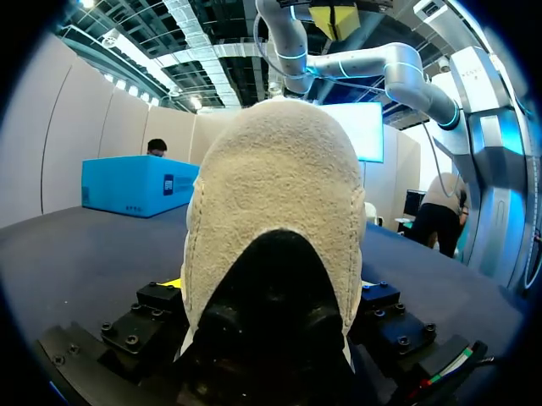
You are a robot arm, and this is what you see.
### Could you check which is nearer to the camera, pixel (x=343, y=166) or pixel (x=180, y=107)?
Pixel (x=343, y=166)

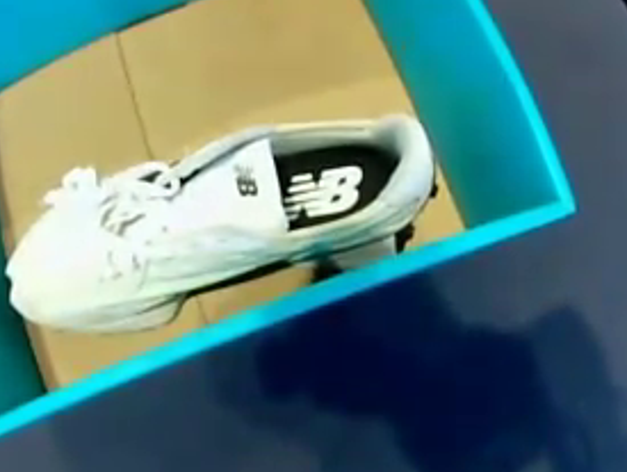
### Could you check which is nearer to the camera, pixel (x=555, y=240) or pixel (x=10, y=345)?
Pixel (x=10, y=345)

